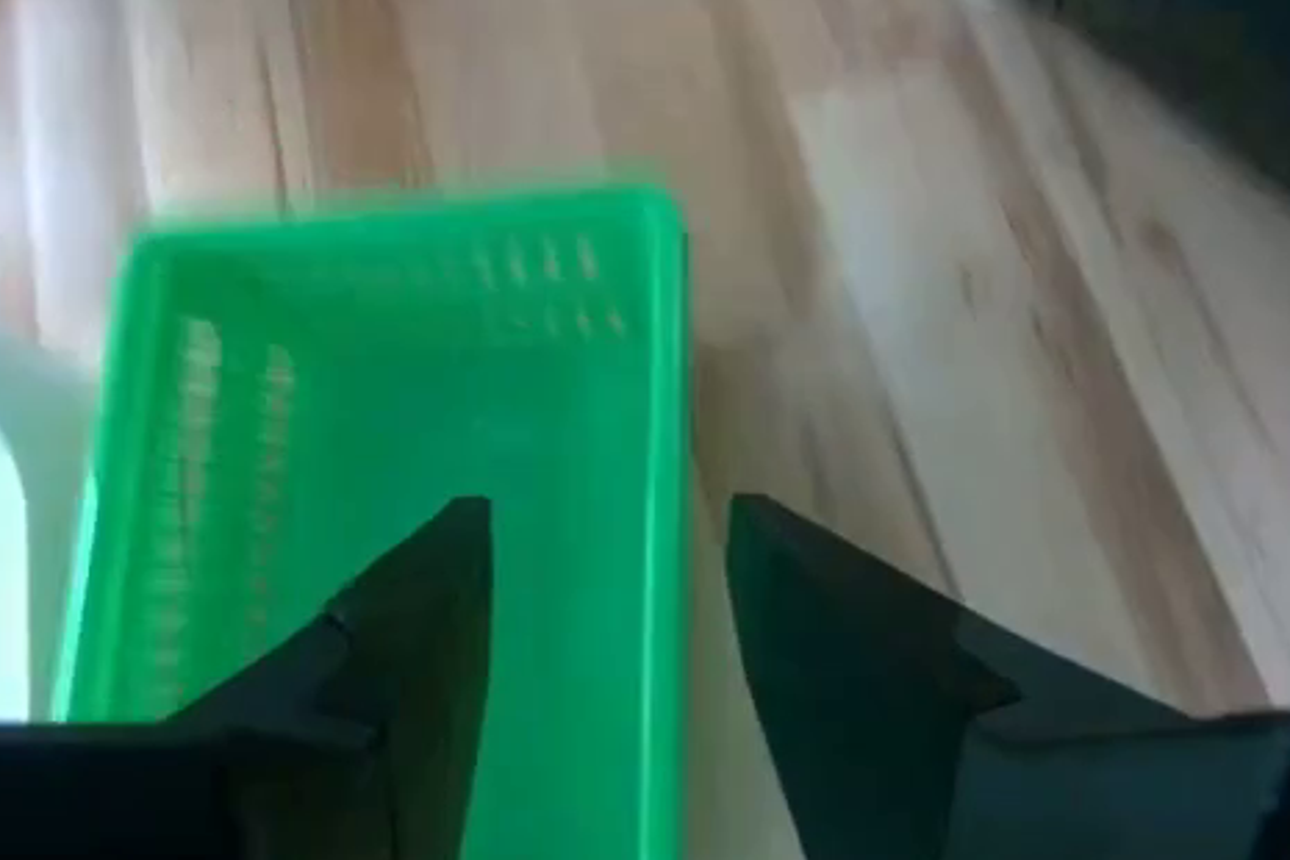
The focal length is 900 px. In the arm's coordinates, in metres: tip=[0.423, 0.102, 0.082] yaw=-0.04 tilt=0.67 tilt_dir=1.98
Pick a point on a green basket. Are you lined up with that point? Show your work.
Green basket: pixel (395, 406)
Where the gripper would land if lowered vertically: (678, 557)
Offset right in the image ≈ -0.081 m
Offset up in the image ≈ 0.042 m
Image right, in the arm's axes = (cos(yaw), sin(yaw)) = (cos(-0.04), sin(-0.04)) = (0.999, -0.040)
Image up, in the arm's axes = (-sin(yaw), cos(yaw)) = (0.040, 0.999)
Move = offset right × image right + offset up × image up = -0.081 × (0.999, -0.040) + 0.042 × (0.040, 0.999) = (-0.079, 0.045) m
Target = tip + move = (0.423, 0.102) + (-0.079, 0.045) = (0.344, 0.147) m
Distance to move = √((-0.079)² + 0.045²) = 0.091 m
Lined up (within 0.02 m)? 0.091 ≥ 0.02, so no
